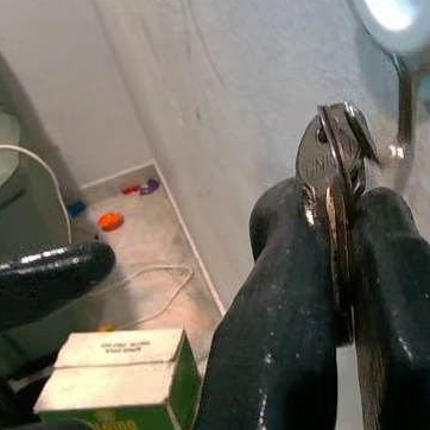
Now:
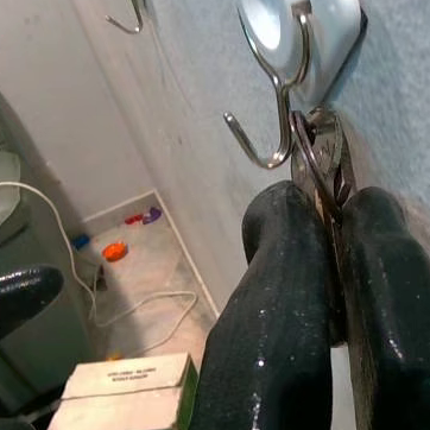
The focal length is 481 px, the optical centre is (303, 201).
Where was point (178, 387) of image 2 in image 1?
[172, 363]
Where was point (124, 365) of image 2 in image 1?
[117, 336]
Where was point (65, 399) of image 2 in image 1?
[58, 368]
